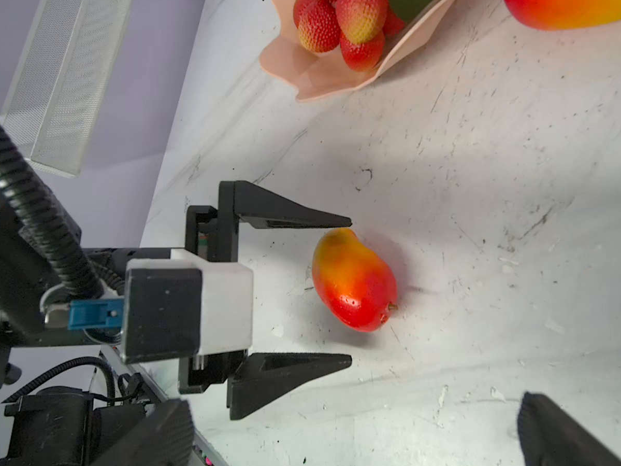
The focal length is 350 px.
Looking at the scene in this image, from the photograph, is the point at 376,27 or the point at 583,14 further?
the point at 376,27

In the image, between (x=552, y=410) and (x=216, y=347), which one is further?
(x=216, y=347)

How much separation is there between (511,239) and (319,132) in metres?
0.218

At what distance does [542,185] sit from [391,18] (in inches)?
6.57

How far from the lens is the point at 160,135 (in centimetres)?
77.0

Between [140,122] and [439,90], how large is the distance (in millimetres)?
671

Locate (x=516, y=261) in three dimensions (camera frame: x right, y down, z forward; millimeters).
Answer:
(119, 15, 189)

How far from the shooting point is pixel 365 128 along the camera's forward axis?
30.4cm

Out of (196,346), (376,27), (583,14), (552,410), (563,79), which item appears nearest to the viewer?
(552,410)

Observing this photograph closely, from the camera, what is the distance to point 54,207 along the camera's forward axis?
13.0cm

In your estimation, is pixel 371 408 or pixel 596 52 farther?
pixel 371 408

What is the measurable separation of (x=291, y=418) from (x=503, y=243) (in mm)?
216

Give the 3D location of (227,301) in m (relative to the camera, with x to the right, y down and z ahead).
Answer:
(-0.031, 0.024, 0.142)

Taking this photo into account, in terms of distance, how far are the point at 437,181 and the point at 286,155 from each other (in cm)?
19.9

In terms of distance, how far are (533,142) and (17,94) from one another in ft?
2.434

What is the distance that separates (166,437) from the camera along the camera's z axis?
3.57 inches

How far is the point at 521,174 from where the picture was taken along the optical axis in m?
0.195

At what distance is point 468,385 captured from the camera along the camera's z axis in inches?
7.78

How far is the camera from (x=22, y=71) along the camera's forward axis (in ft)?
1.989

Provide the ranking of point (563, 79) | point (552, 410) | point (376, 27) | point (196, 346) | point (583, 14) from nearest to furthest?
point (552, 410) < point (196, 346) < point (583, 14) < point (563, 79) < point (376, 27)

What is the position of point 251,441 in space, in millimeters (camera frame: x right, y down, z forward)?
(-50, 176, 336)

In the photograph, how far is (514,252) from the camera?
0.191 metres

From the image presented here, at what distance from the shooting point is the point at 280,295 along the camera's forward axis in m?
0.347
